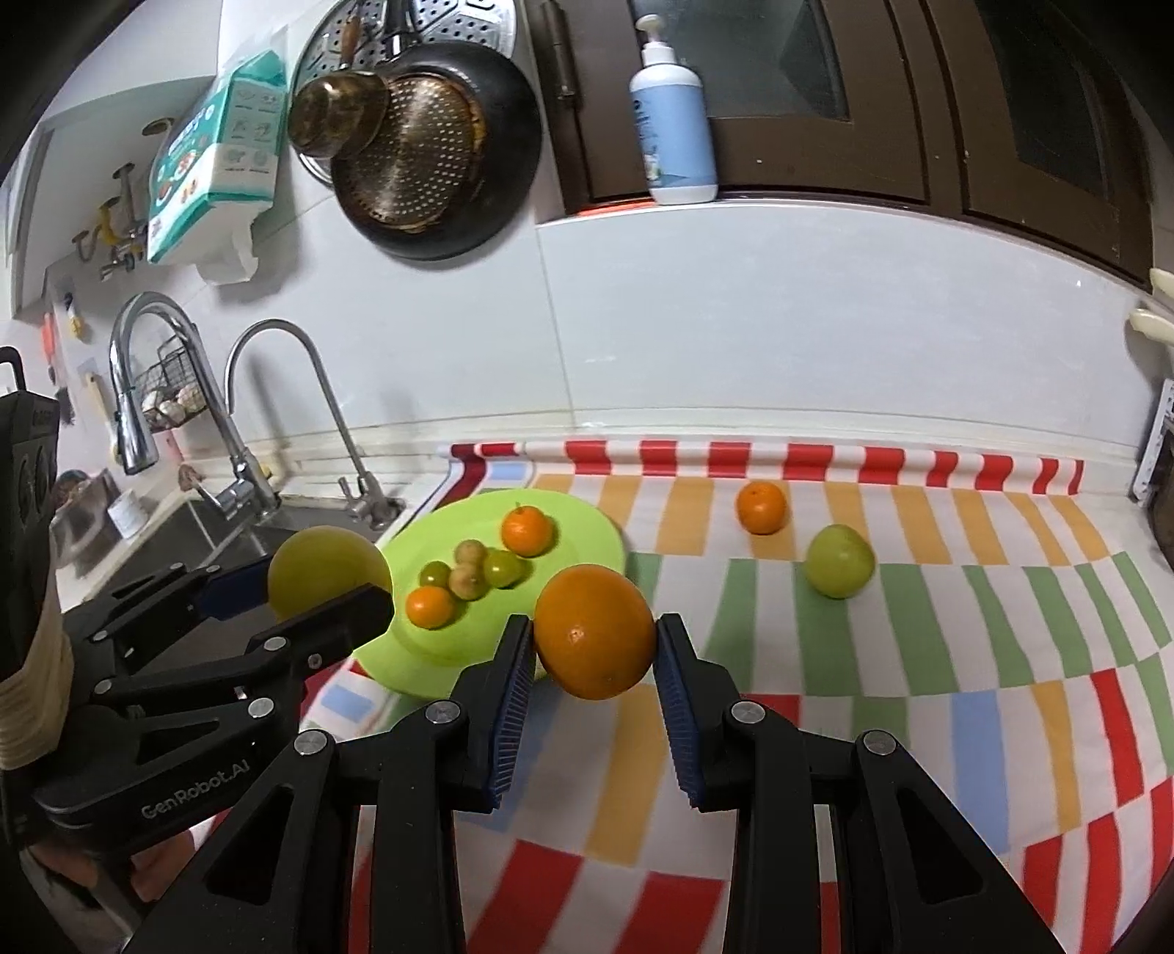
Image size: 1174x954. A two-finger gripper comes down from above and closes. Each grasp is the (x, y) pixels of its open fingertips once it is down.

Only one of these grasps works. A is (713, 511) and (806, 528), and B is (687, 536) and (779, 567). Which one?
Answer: A

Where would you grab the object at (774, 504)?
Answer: [[725, 520], [795, 517]]

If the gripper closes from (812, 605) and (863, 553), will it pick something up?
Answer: Yes

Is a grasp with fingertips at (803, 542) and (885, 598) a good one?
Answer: Yes

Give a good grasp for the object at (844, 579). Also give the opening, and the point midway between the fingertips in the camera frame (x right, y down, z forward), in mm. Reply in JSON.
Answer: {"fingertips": [[792, 569], [880, 582]], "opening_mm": 65, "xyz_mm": [166, 48, 273]}

